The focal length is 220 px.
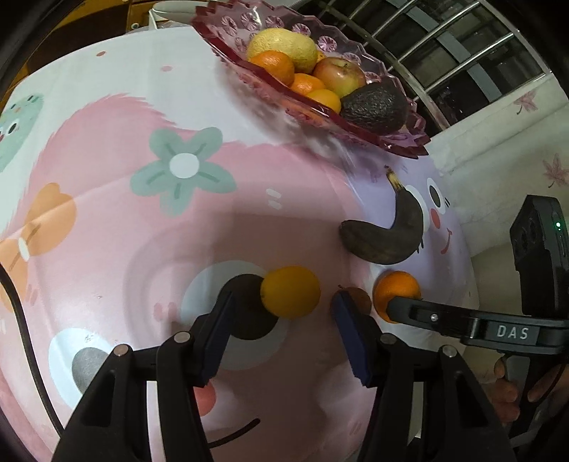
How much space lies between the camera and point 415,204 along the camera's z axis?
211 millimetres

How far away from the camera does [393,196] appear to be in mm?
232

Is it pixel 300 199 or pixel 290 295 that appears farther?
pixel 300 199

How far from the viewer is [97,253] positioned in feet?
0.311

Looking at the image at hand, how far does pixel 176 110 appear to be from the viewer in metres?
0.140

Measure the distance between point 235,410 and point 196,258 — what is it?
10.1 cm

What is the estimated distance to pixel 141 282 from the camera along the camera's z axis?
10.5 centimetres

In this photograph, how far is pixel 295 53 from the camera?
147mm

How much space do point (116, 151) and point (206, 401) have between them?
0.175 meters

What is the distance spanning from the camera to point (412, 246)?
0.591ft

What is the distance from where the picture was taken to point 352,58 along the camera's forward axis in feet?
0.742

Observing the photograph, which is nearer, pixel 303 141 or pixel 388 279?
pixel 388 279

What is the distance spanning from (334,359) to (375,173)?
19.6 cm

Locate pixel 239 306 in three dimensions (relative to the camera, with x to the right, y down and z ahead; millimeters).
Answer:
(-26, 40, 127)

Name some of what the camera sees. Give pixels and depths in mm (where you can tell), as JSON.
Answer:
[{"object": "cartoon tablecloth", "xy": [117, 149], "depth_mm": 112}, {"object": "pink glass dish", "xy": [285, 103]}, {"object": "small yellow-orange citrus", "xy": [290, 291], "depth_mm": 115}]

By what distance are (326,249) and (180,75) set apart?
21.4 centimetres

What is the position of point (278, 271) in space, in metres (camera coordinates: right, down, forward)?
(-0.003, 0.017, 0.121)

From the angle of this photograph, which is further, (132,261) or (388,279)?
(388,279)
